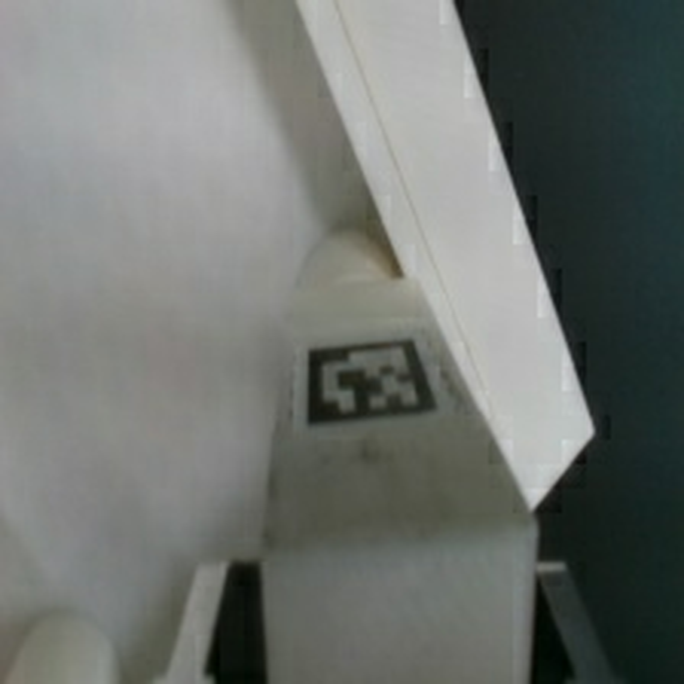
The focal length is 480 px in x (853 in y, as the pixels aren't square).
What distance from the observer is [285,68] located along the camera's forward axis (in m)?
0.130

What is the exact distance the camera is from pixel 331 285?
0.375 feet

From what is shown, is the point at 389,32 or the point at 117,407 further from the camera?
the point at 117,407

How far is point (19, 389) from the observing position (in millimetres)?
142

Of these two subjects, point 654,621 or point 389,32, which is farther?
point 654,621

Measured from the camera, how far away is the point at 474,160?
0.371 ft

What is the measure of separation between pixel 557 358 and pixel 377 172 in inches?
2.15

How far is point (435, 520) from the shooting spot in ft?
0.201

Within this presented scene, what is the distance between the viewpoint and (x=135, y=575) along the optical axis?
156mm

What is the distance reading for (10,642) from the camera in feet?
0.521

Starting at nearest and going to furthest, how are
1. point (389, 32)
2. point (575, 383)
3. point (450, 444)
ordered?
1. point (450, 444)
2. point (389, 32)
3. point (575, 383)

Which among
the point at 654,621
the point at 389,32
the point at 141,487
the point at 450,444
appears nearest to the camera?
the point at 450,444

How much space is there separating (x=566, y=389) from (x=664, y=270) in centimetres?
5.3

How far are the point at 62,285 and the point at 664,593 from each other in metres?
0.208

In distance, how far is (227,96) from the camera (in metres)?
0.130

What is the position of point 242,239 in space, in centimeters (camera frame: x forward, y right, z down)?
(13.8, -3.0, -1.6)

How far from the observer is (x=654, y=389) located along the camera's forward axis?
0.524 feet

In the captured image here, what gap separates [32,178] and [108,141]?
22 mm

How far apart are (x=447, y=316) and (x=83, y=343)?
4.07 inches

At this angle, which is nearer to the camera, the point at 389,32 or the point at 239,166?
the point at 389,32

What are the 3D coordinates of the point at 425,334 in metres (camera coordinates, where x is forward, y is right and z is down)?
(0.094, 0.015, 0.000)

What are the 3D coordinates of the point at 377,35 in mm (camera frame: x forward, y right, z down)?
(106, 7, -37)

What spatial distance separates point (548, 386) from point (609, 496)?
6.1cm
